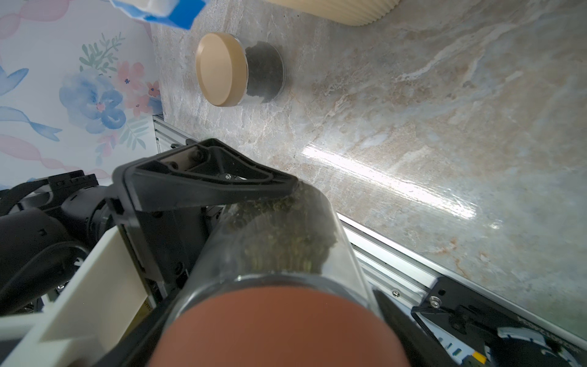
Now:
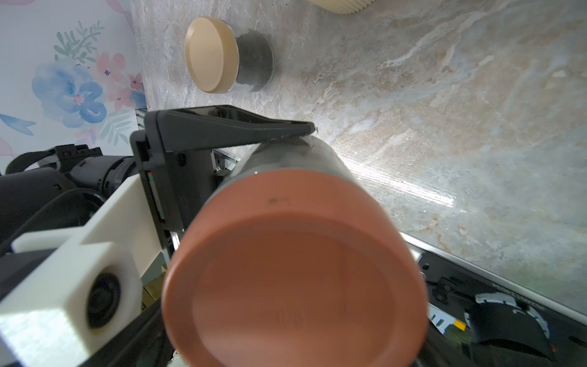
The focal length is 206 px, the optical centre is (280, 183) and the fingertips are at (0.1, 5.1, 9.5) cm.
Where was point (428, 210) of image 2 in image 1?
[445, 232]
